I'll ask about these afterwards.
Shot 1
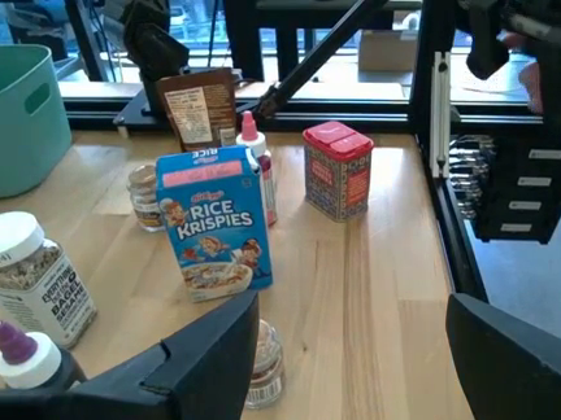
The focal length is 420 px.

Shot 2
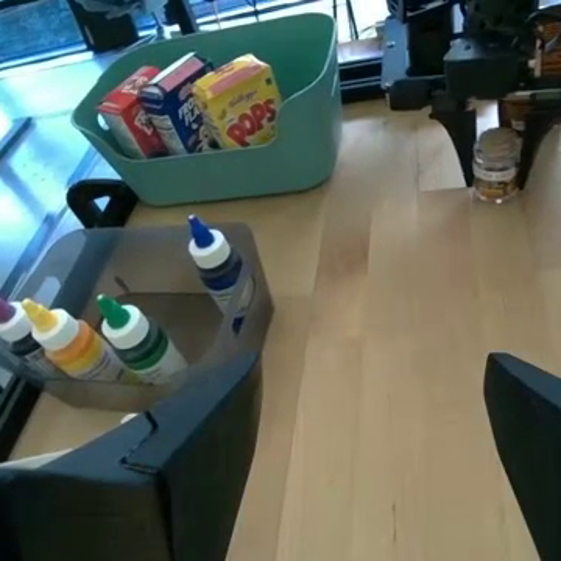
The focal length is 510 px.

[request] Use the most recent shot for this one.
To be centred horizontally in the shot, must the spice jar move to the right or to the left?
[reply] left
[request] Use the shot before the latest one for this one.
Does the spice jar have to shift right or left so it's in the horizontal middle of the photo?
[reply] right
